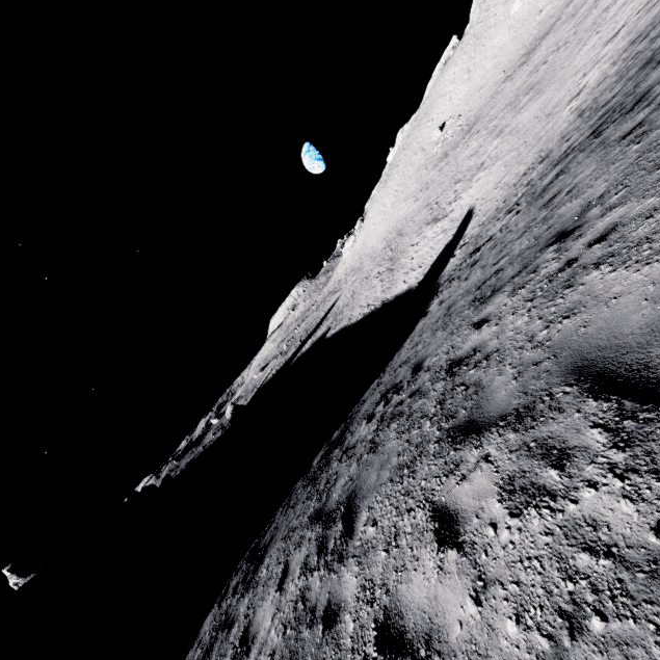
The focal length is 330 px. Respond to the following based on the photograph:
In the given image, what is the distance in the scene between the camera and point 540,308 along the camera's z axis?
453 cm

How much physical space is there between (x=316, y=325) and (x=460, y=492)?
75.5 m

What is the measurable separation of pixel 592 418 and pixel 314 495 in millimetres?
6972

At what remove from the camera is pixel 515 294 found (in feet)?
18.9

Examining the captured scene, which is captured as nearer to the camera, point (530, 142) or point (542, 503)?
point (542, 503)

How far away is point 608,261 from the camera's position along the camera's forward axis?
3814mm

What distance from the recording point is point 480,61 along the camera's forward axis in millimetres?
54791

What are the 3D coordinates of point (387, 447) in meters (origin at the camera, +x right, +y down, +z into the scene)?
(1.04, 2.10, 5.97)

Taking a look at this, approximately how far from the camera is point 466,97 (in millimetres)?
55591

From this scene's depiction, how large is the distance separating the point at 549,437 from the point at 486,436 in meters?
0.78

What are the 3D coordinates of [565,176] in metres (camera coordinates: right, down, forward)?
(6.46, -4.21, 9.06)

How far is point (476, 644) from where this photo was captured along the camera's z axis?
86.6 inches

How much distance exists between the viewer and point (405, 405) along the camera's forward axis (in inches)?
271

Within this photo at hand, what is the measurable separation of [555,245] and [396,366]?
771cm

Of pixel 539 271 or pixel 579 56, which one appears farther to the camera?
pixel 579 56

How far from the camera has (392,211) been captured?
68.2m

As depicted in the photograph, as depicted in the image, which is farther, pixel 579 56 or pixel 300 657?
pixel 579 56

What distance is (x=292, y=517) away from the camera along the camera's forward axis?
8.38 metres

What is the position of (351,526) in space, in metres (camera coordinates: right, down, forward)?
(0.33, 2.88, 4.88)

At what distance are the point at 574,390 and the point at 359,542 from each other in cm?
326

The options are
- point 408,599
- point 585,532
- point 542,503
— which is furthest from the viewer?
point 408,599

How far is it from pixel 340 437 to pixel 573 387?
9059mm

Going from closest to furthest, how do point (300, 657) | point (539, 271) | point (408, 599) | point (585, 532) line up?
point (585, 532)
point (408, 599)
point (300, 657)
point (539, 271)
